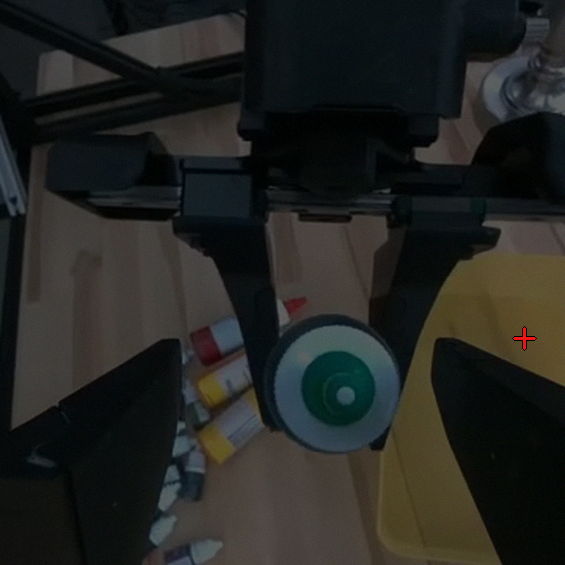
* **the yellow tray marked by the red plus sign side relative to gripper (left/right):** right
